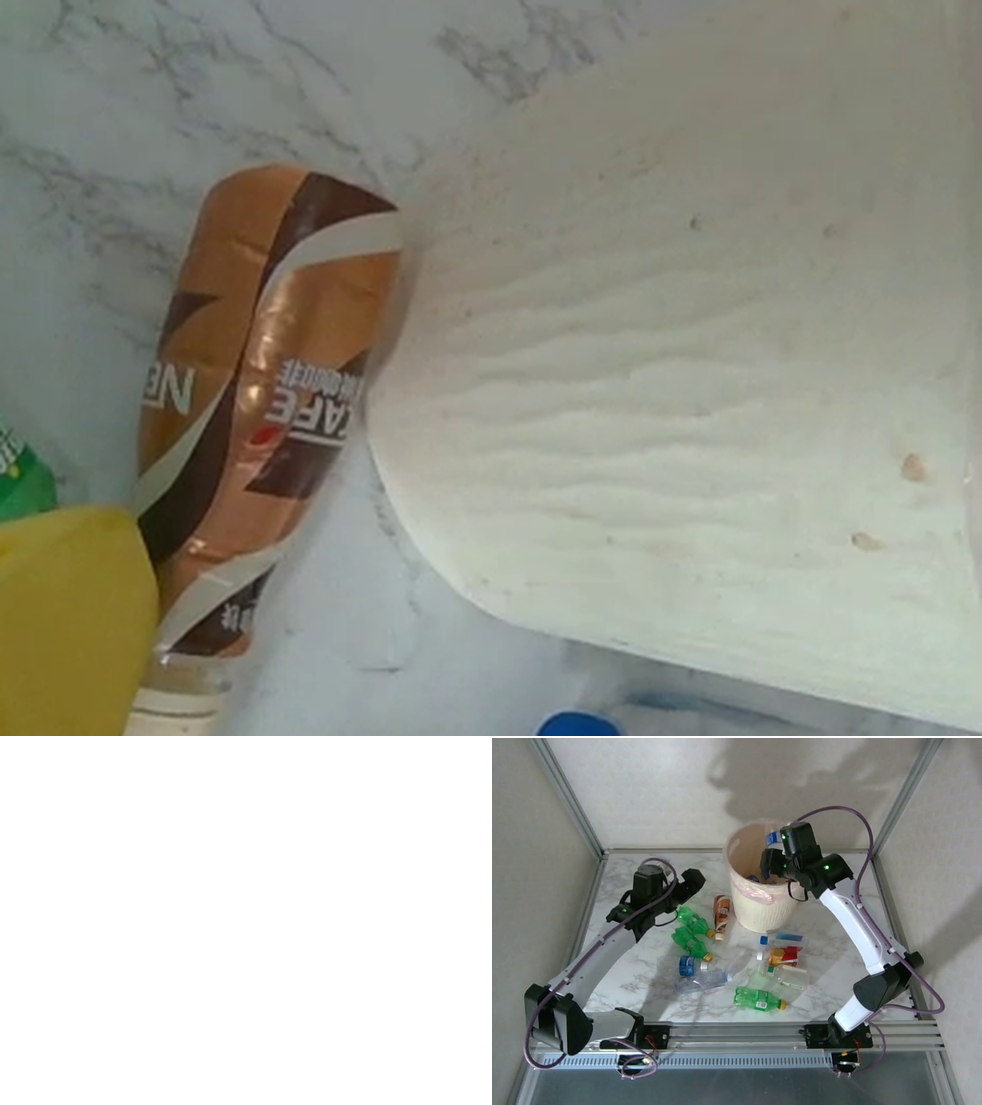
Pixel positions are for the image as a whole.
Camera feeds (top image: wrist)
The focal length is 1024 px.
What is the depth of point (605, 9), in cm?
49.1
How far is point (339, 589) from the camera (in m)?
0.341
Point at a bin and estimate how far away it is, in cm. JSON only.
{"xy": [796, 385], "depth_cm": 22.2}
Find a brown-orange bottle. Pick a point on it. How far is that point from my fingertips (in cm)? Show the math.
Where the fingertips would meet: pixel (644, 567), depth ≈ 9.5 cm
Brown-orange bottle: pixel (262, 414), depth ≈ 27.4 cm
Ahead = object depth - fingertip depth = 27.4 - 9.5 = 17.9 cm
Right of the fingertips ≈ -10.1 cm
Down from the fingertips ≈ 1.5 cm
Straight-line distance = √(ahead² + right² + down²) = √(17.9² + (-10.1)² + 1.5²) = 20.6 cm
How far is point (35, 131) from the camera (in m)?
0.293
